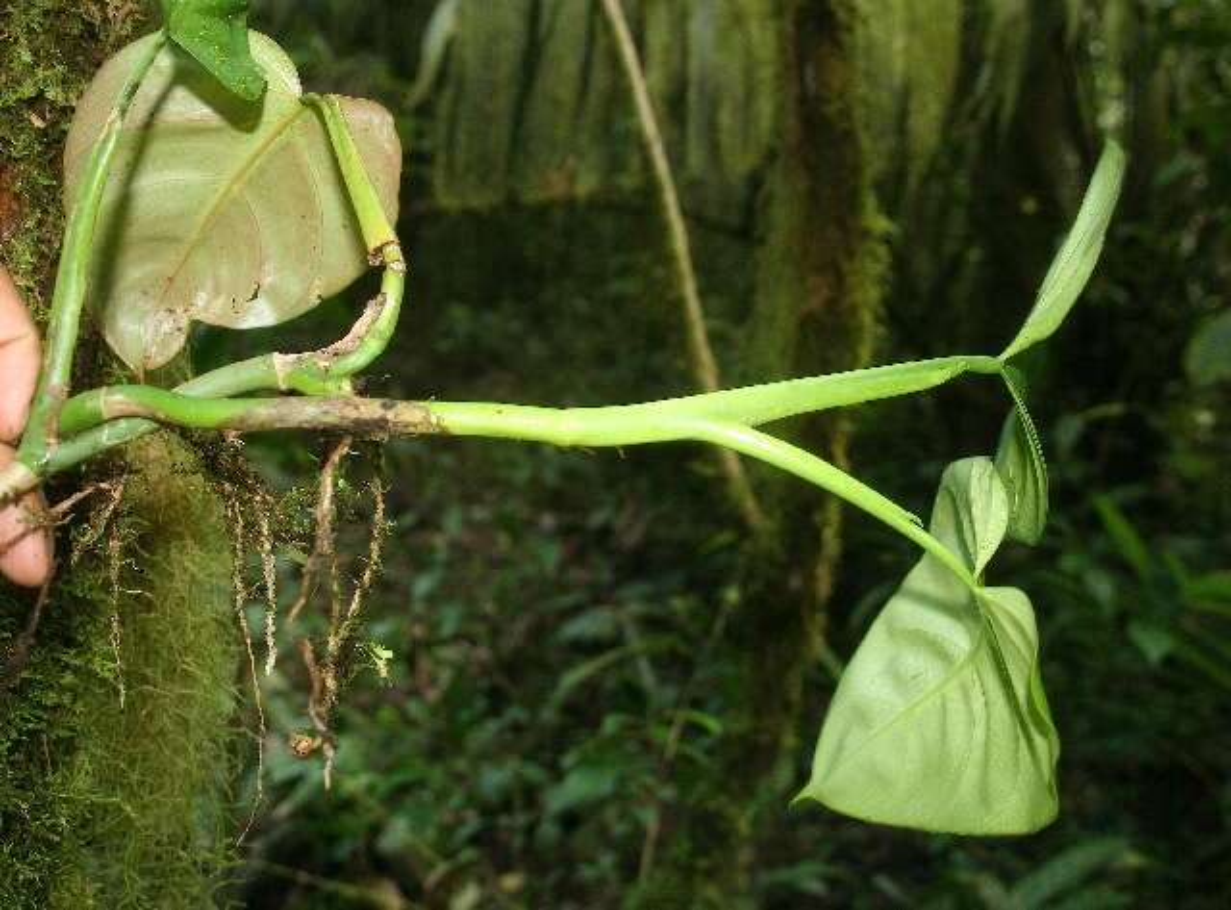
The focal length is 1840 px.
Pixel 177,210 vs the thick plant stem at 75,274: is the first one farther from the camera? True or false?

True.

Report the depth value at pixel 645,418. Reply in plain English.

The distance between the lens and pixel 645,418 is 381 mm.

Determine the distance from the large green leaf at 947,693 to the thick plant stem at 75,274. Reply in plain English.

The direct distance between the large green leaf at 947,693 and the thick plant stem at 75,274 works out to 214 mm.

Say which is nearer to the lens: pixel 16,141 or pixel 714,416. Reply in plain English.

In this photo, of pixel 16,141 and pixel 714,416, the one closer to the camera is pixel 714,416.

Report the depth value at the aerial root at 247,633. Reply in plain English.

Seen from the camera, the aerial root at 247,633 lies at a depth of 429 mm.

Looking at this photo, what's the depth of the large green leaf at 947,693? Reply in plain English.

Relative to the camera, the large green leaf at 947,693 sits at a depth of 420 mm.

